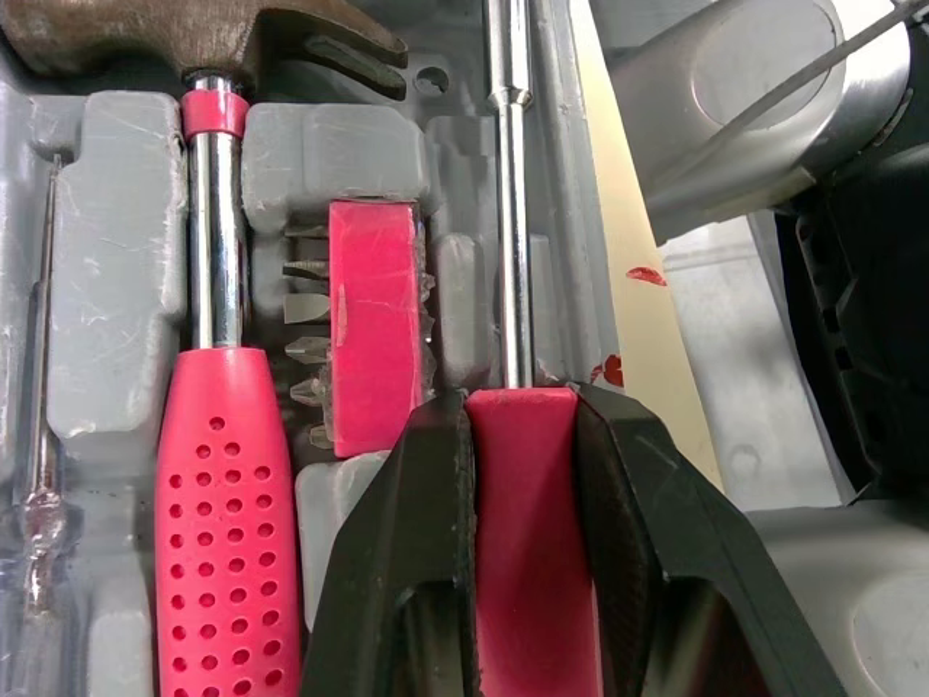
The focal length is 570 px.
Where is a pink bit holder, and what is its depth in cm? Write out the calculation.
Pixel: (373, 320)
Edge pixels: (370, 201), (379, 451)
Apparent size = sqrt((379 - 370)^2 + (451 - 201)^2) = 250 px
Actual size ≈ 4.5 cm
Distance = focal length * actual size / apparent size = 570 * 4.5 / 250 = 10.3 cm
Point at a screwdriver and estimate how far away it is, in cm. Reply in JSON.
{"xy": [517, 492], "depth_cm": 8.7}
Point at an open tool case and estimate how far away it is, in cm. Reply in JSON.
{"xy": [124, 262], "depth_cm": 9.7}
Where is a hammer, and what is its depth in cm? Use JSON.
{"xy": [215, 436], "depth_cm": 9.0}
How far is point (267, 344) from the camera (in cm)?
10.2
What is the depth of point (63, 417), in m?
0.089
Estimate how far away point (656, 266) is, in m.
0.134
